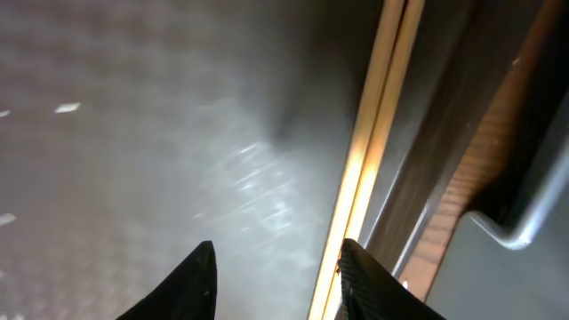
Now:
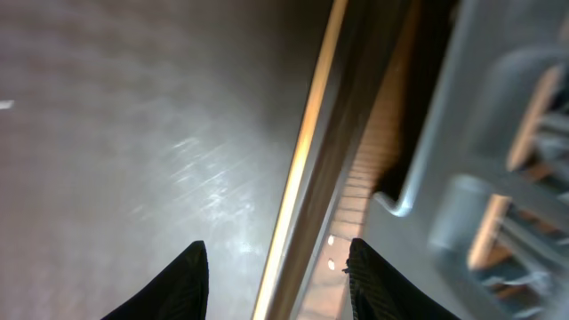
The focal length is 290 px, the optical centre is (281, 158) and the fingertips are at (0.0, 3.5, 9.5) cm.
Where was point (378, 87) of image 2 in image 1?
[496, 89]
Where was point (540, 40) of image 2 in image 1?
out of view
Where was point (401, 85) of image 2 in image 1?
[521, 80]
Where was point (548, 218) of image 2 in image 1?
out of view
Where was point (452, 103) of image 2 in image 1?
out of view
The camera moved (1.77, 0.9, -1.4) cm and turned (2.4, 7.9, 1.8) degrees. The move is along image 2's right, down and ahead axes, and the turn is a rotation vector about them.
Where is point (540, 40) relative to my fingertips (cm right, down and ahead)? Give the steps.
Same point in image 1: out of view, so can't triangulate
Estimated depth ≈ 7.7 cm
Right of the camera = (x − centre x) × depth ÷ focal length = (540 − 281) × 7.7 ÷ 290 = 6.9 cm
Down from the camera = (y − centre y) × depth ÷ focal length = (40 − 158) × 7.7 ÷ 290 = -3.1 cm
From the fingertips = (right, down, depth) − fingertips = (6.9, -3.1, 7.7) − (0.0, 3.5, 9.5) = (6.9, -6.6, -1.8) cm
Between the fingers? no
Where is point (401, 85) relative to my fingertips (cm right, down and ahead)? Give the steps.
Same point in image 1: (521, 80)
Lens distortion: small
With the camera's turn undone = (521, 80) rotated by (-2.4, -7.9, -1.8) degrees = (456, 93)
Disparity in x = 456 − 401 = 55 px
Pixels from centre = 456 − 281 = 175 px
Depth = (focal length × move right − pixels from centre × move ahead) ÷ disparity = (290 × 1.77 − 175 × (-1.4)) ÷ 55 = (513.3 − (-245)) ÷ 55 = 758.3 ÷ 55 = 13.8 cm
Right of the camera = (x − centre x) × depth ÷ focal length = (401 − 281) × 13.8 ÷ 290 = 5.7 cm
Down from the camera = (y − centre y) × depth ÷ focal length = (85 − 158) × 13.8 ÷ 290 = -3.5 cm
From the fingertips = (right, down, depth) − fingertips = (5.7, -3.5, 13.8) − (0.0, 3.5, 9.5) = (5.7, -7.0, 4.3) cm
Between the fingers? no
